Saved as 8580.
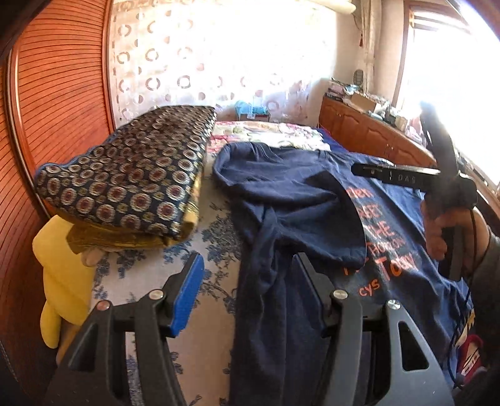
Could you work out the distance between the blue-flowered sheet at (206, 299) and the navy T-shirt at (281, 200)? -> Just about 14.4 centimeters.
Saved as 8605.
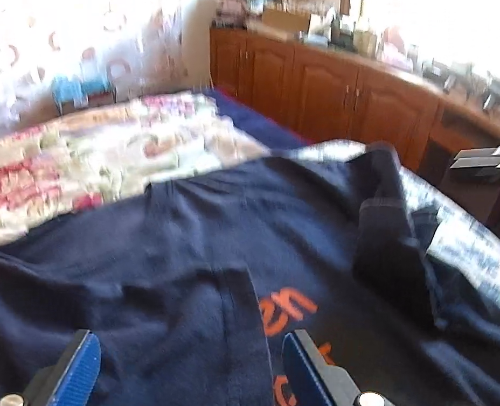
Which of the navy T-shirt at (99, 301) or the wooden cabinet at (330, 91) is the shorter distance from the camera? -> The nearer one is the navy T-shirt.
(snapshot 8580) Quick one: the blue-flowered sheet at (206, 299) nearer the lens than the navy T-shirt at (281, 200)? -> yes
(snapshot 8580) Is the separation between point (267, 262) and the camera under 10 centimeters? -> no
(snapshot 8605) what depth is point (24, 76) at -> Estimated at 138.8 centimeters.
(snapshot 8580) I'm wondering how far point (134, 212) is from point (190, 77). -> Somewhere around 193.3 centimeters.
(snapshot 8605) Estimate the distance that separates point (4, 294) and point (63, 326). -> Somewhere around 4.2 centimeters.
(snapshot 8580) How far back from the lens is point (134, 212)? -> Close to 12.9 centimeters.
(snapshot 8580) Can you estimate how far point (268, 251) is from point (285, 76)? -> Roughly 210.4 centimeters.
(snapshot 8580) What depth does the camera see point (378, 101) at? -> It's about 135.6 centimeters away.
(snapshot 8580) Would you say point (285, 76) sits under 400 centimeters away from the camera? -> yes
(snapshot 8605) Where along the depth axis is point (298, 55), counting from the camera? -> Close to 154.1 centimeters.
